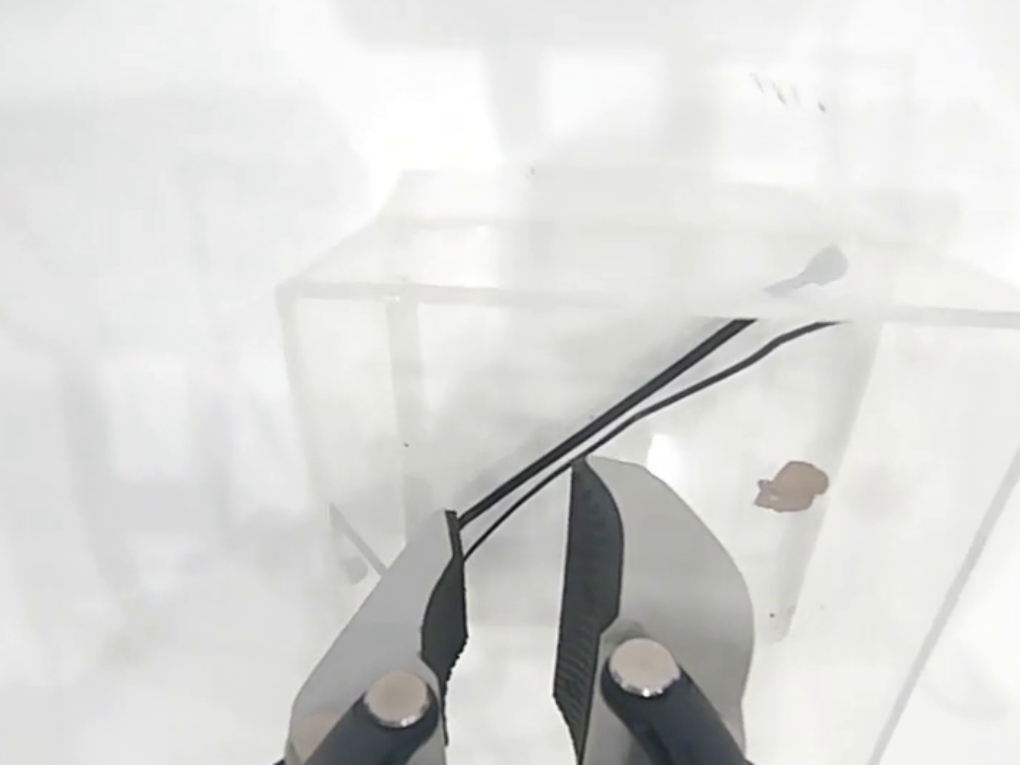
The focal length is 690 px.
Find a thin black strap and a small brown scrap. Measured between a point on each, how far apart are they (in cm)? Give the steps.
Thin black strap: pixel (686, 364), depth ≈ 12.5 cm
Small brown scrap: pixel (787, 490), depth ≈ 14.2 cm
Difference in the image plane ≈ 3.4 cm
Depth difference = 14.2 − 12.5 = 1.7 cm
Total distance = √(difference in the image plane² + depth difference²) = √(3.4² + 1.7²) = 3.8 cm
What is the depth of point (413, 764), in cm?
7.9
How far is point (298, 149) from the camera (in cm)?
11.2
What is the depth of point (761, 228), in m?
0.114
